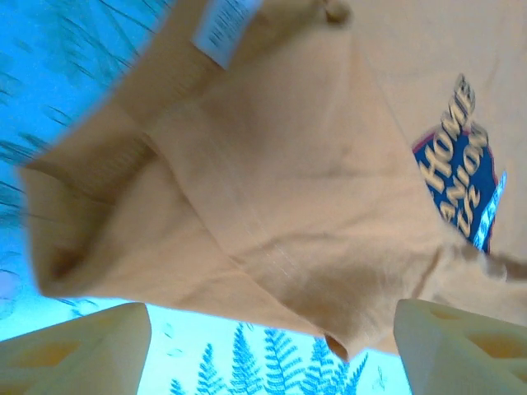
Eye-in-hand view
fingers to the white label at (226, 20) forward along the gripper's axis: 90 mm.
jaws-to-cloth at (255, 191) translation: Left 7 mm; up 9 mm; forward 67 mm.
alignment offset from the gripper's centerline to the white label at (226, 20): Left 20 mm; up 81 mm.
